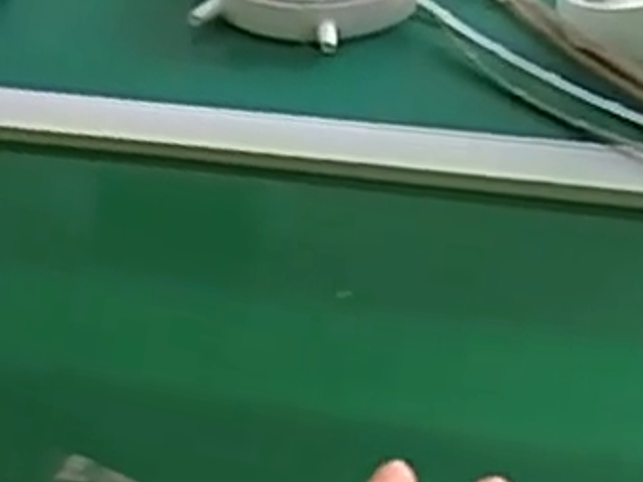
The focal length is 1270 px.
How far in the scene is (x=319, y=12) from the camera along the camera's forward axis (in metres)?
0.81

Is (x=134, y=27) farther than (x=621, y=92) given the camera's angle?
Yes

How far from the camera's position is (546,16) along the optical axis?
82.5cm

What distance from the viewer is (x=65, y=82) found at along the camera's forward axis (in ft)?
2.59

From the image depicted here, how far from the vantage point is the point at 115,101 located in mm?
763

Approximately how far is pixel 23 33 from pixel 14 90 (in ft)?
0.20

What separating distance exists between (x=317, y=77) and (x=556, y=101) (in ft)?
0.48

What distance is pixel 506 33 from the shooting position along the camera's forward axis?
2.660ft

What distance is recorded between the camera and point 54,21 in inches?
33.26

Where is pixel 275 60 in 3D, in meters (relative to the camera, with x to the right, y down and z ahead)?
(-0.029, -0.112, 0.800)

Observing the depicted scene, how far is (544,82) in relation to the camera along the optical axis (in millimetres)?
760

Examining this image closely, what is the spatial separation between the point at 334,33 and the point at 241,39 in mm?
64

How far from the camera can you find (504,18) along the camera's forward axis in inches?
32.71

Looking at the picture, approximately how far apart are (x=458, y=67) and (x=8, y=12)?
304 millimetres

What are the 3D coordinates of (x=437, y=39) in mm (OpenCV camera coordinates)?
(72, -126, 804)

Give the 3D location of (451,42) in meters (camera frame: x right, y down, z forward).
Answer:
(0.080, -0.123, 0.800)

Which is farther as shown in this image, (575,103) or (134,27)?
(134,27)

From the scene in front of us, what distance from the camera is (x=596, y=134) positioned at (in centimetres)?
71.5

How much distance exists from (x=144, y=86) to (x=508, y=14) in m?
0.24

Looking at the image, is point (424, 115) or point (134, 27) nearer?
point (424, 115)

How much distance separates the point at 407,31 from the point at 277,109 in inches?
4.34
